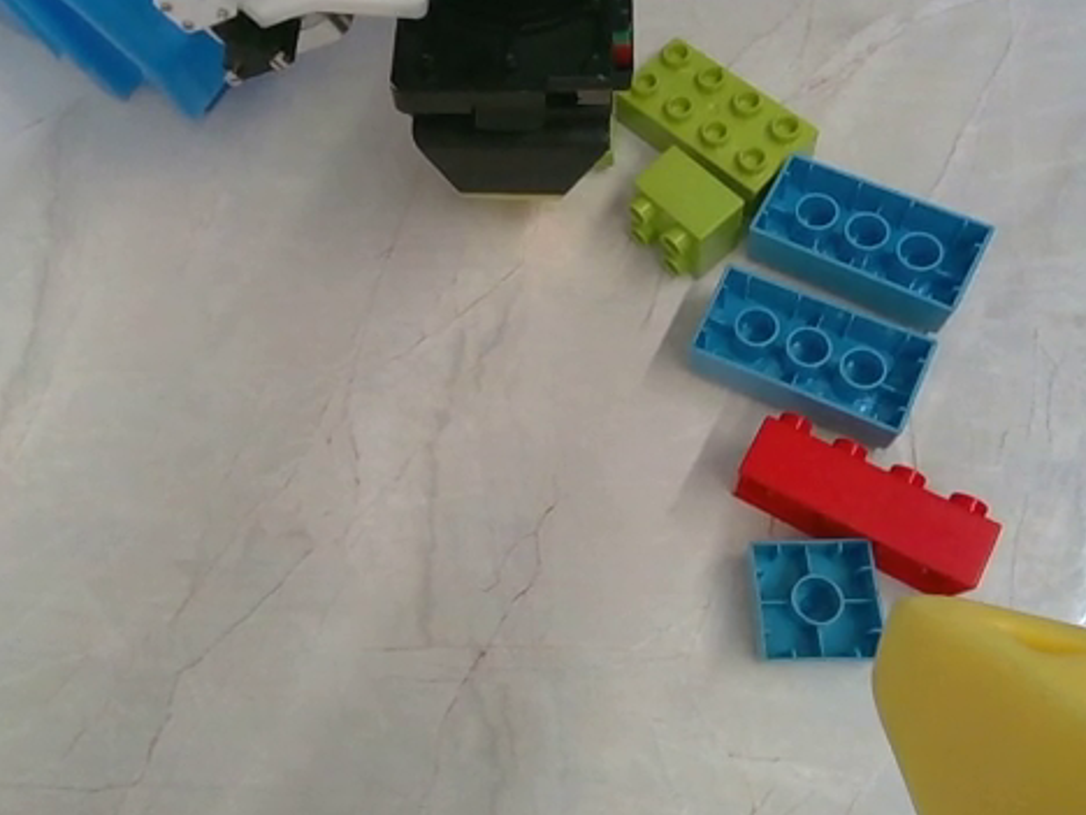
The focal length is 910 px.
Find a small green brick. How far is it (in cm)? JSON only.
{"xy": [688, 212], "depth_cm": 29.0}
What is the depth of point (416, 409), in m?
0.319
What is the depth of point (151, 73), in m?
0.342
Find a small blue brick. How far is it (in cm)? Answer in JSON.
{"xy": [887, 251], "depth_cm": 28.3}
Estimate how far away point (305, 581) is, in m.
0.305
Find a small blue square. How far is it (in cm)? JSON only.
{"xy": [815, 595], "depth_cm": 25.0}
